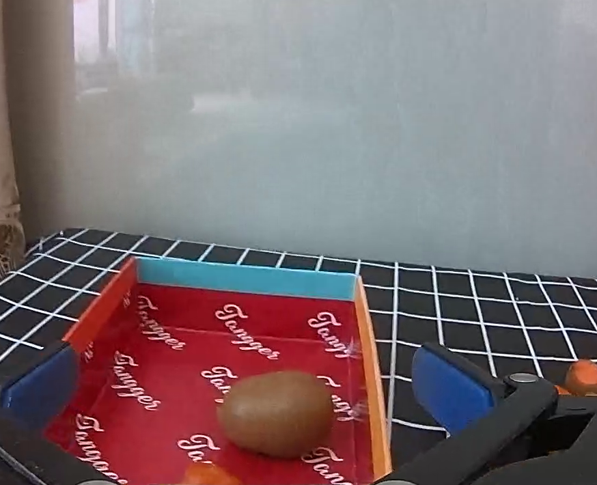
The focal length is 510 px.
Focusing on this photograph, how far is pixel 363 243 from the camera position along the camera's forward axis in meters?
0.565

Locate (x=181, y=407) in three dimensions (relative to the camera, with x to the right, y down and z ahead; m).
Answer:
(-0.071, 0.103, 0.299)

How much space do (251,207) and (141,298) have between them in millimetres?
226

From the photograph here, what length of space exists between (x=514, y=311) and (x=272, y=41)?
362 millimetres

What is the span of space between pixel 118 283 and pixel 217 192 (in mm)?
258

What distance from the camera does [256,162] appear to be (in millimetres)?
556

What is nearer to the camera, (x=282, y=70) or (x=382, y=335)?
(x=382, y=335)

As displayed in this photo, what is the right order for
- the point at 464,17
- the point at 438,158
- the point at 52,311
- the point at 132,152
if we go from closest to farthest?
the point at 52,311 → the point at 464,17 → the point at 438,158 → the point at 132,152

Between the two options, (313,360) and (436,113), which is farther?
(436,113)

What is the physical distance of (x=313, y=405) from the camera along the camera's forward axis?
25.4cm

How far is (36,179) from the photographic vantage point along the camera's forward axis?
0.609m

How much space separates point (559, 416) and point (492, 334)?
0.340m

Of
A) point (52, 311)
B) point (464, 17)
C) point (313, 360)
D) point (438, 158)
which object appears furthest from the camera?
point (438, 158)

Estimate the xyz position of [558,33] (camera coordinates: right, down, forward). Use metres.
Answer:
(0.278, -0.213, 0.455)

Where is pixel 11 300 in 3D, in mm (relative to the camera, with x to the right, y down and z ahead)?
(-248, 53, 394)

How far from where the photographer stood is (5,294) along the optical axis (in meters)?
0.401

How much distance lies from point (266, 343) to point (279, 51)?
0.308 meters

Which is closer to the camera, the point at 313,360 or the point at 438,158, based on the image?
the point at 313,360

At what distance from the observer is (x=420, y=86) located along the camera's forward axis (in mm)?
501

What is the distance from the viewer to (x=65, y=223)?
62.1 cm

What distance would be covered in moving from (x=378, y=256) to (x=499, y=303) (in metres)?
0.158

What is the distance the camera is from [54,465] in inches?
2.53

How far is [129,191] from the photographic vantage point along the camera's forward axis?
0.592 m
